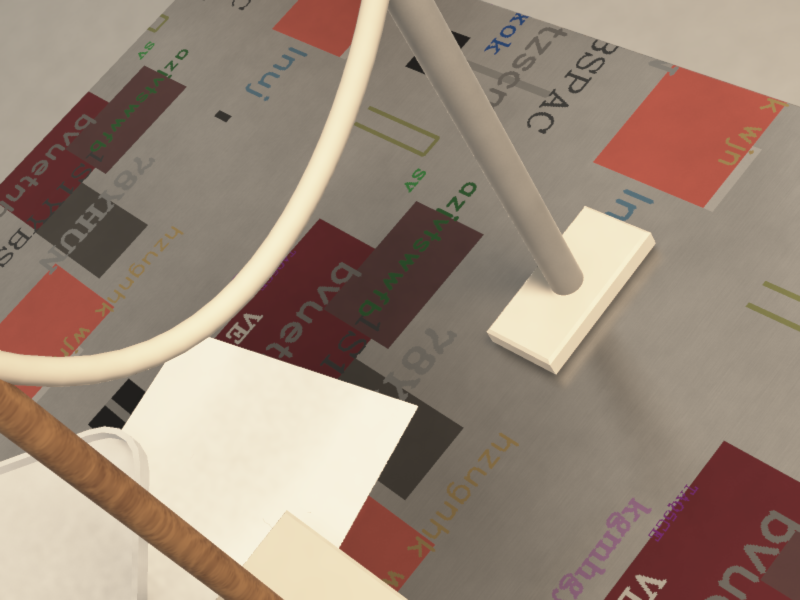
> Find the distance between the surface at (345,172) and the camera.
Roughly 37.0in
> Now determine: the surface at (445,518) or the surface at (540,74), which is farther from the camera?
The surface at (540,74)
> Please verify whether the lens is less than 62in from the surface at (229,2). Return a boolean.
True
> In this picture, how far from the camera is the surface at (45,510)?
Roughly 34.4in
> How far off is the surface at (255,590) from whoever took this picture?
Roughly 26.6in
